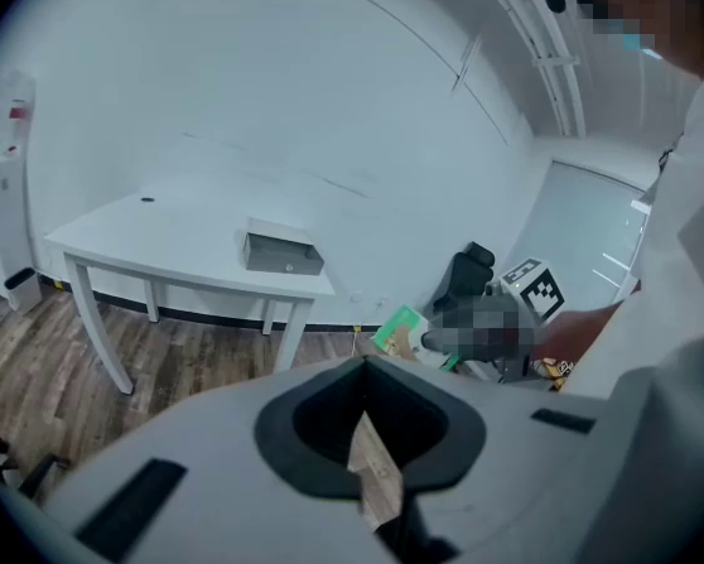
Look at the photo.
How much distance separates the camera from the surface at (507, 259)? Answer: 159.6 centimeters
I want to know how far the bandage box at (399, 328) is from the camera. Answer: 26.6 centimeters
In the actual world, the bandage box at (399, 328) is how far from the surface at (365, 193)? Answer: 95.4 centimeters
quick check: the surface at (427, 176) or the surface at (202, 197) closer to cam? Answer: the surface at (202, 197)
